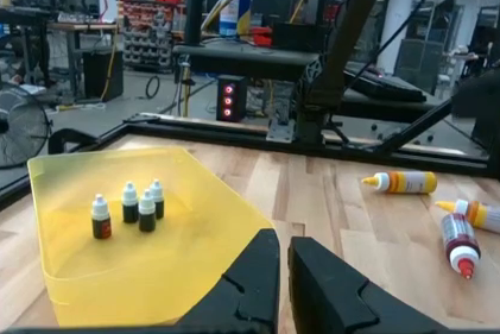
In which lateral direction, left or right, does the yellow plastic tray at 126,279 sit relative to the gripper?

left

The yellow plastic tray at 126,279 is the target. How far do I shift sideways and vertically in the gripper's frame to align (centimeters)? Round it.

left 11 cm, down 12 cm

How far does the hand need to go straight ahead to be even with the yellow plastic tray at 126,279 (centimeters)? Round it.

16 cm

